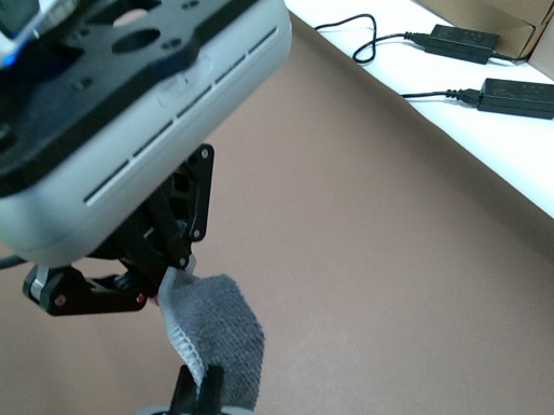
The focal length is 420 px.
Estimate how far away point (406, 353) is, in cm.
47.9
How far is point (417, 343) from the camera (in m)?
0.483
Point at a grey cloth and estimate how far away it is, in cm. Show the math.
Position in the image: (212, 328)
Edges: (179, 270), (255, 402)
Apparent size = sqrt((255 - 179)**2 + (402 - 270)**2) = 152 px
Actual size ~ 6.2 cm
Distance from the camera = focal length * actual size / apparent size = 420 * 6.2 / 152 = 17.1 cm
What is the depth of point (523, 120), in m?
0.639
